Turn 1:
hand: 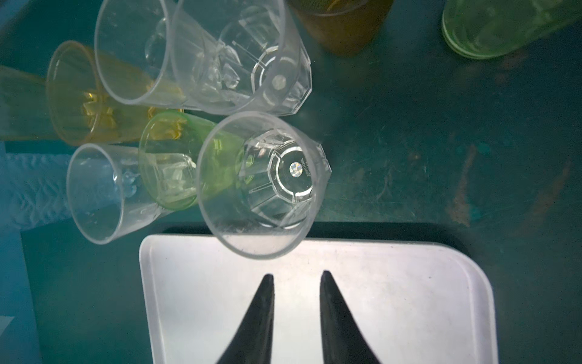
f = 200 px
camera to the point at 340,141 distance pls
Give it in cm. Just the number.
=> 18.8
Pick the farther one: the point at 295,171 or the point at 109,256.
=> point at 109,256
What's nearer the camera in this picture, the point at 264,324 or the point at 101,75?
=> point at 264,324
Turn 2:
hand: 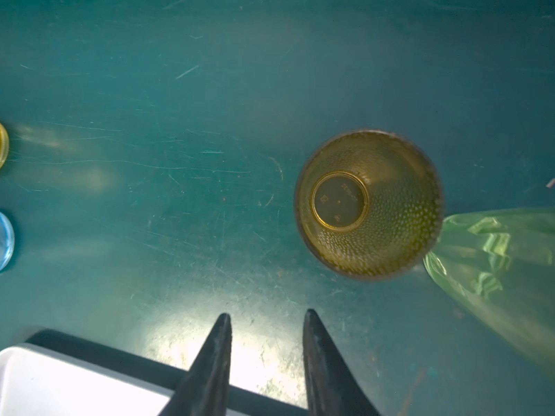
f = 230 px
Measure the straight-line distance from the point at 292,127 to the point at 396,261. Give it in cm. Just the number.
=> 12.9
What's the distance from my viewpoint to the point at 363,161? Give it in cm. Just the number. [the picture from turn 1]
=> 18.1
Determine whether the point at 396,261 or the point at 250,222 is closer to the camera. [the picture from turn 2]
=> point at 396,261
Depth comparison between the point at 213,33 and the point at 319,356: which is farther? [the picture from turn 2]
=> point at 213,33
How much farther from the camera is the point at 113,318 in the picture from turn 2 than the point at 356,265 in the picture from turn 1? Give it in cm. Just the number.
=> 3.2
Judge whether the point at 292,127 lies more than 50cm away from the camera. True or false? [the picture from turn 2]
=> False
